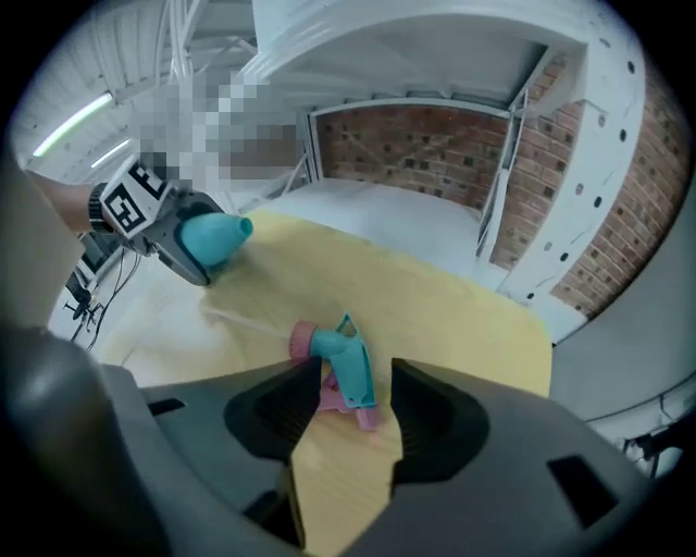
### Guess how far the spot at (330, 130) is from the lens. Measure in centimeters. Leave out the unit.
74.0

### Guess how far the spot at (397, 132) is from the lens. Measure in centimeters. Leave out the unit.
58.1

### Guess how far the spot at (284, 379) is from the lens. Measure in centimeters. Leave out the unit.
6.6

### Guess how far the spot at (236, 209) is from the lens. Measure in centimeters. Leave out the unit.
65.5

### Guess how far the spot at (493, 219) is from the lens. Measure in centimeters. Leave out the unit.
41.8

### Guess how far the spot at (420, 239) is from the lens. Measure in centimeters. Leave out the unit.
44.2

